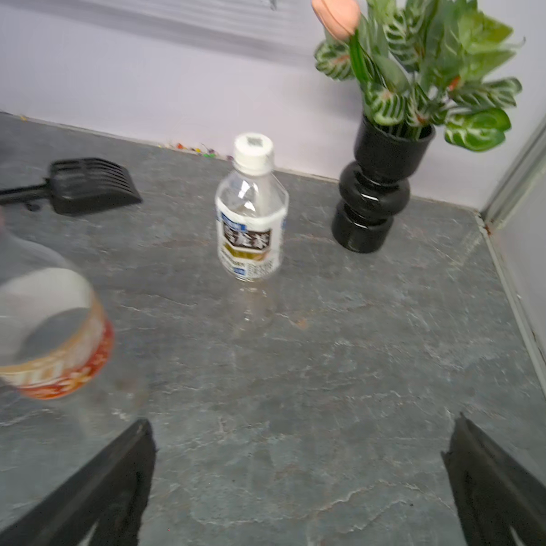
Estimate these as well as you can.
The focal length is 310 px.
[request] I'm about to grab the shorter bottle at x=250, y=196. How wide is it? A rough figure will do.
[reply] 6 centimetres
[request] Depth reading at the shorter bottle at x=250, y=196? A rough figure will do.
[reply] 24 centimetres
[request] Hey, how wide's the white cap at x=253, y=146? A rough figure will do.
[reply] 3 centimetres
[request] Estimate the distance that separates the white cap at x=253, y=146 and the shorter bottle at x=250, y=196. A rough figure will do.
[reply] 3 centimetres
